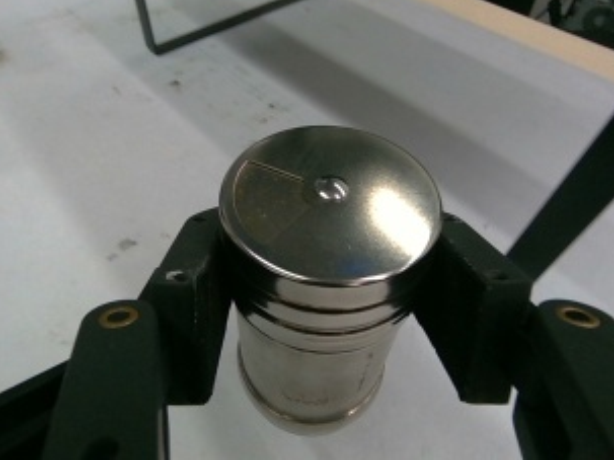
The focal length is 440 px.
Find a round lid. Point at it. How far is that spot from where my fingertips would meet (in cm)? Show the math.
Where the fingertips would meet: at (314, 241), depth: about 11.2 cm
Round lid: at (367, 234), depth: about 6.9 cm
Ahead = object depth - fingertip depth = 6.9 - 11.2 = -4.3 cm
Right of the fingertips: about 0.5 cm
Down from the fingertips: about -0.4 cm
Distance = sqrt(ahead^2 + right^2 + down^2) = sqrt((-4.3)^2 + 0.5^2 + (-0.4)^2) = 4.3 cm
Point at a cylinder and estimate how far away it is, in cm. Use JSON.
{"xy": [296, 276], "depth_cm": 6.4}
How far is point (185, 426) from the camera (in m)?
0.17
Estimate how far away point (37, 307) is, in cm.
20.3
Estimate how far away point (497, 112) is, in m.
0.30
